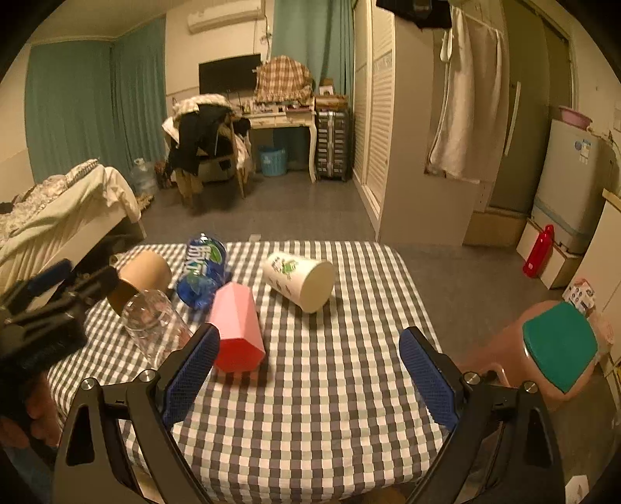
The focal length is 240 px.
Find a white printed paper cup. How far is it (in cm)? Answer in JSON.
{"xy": [299, 281], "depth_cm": 28.5}
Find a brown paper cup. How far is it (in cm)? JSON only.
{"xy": [146, 272], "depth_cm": 27.5}
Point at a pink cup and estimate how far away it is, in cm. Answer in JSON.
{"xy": [236, 330], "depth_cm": 21.9}
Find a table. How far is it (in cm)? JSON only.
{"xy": [330, 387], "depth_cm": 23.0}
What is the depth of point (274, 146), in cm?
246.4
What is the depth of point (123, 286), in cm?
28.5
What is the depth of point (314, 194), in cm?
206.3
